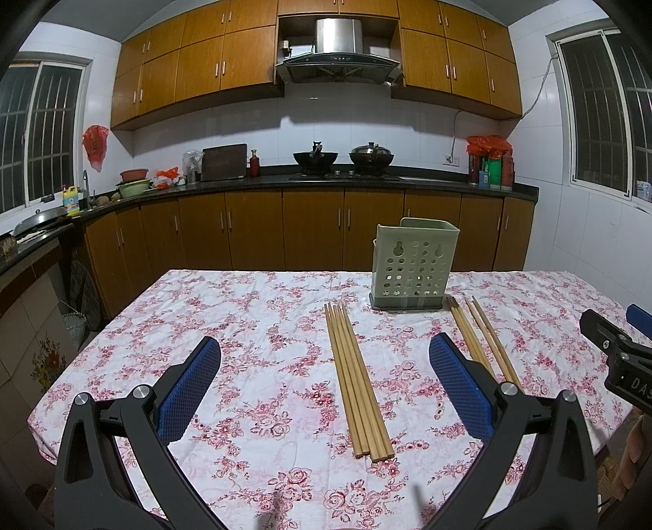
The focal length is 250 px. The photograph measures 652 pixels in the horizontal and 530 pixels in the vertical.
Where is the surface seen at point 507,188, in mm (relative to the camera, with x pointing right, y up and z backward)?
(1582, 667, -1697)

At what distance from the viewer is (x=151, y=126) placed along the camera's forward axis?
1.76 meters

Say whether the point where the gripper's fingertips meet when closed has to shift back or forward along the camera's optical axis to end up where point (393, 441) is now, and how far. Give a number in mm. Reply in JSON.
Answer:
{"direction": "forward", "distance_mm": 58}

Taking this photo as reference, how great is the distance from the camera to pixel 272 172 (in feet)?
6.41

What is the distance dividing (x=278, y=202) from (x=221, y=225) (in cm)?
42.5

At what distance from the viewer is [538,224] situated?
1.44 metres

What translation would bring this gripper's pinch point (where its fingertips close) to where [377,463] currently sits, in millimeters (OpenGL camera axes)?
(46, -141, -37)

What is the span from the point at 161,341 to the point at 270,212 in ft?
4.26

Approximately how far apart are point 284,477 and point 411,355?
21.9 centimetres

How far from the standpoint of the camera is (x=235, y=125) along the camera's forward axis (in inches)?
71.39

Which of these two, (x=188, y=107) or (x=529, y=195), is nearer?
(x=529, y=195)

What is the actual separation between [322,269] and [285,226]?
0.38m

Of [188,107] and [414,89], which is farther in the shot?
[188,107]

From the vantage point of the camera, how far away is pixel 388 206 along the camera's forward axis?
4.943 feet

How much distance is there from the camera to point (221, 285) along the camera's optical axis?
1.581ft

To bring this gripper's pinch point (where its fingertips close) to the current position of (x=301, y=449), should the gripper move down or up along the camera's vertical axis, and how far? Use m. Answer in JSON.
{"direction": "down", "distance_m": 0.133}

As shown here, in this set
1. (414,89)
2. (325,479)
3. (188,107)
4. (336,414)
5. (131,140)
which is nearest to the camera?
(325,479)

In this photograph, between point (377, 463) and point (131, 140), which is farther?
point (131, 140)

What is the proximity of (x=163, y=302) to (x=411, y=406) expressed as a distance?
450 mm

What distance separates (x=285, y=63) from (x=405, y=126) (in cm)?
109.1

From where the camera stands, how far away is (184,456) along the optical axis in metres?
0.15

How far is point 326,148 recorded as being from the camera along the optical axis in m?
1.89

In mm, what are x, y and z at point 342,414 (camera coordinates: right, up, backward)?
(17, -153, -223)

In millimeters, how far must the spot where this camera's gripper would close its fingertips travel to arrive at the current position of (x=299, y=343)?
217

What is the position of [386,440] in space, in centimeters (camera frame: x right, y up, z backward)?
(5.7, -16.4, -18.9)

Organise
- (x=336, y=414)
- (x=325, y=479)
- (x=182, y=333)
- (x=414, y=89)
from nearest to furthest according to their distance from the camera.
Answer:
(x=325, y=479)
(x=336, y=414)
(x=182, y=333)
(x=414, y=89)

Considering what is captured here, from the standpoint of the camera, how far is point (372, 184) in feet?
4.79
